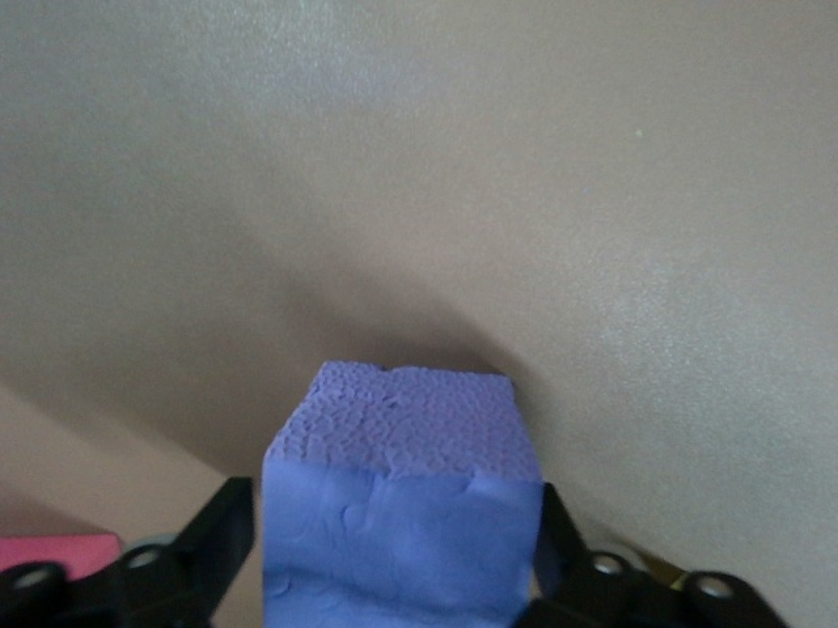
- the move, not forward, that aims the claw at the pink block?
[A] 104 mm right, then 18 mm down
[B] 104 mm left, then 18 mm down
- B
- Range to the pink block?
[A] 352 mm
[B] 169 mm
- B
